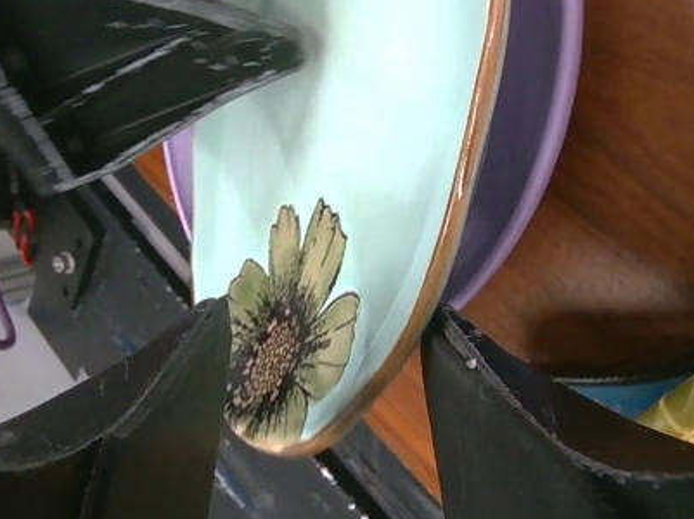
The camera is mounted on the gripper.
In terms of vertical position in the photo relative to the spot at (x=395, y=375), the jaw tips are further up.
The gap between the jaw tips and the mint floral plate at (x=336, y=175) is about 4.7 cm.
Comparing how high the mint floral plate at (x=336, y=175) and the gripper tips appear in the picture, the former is higher.
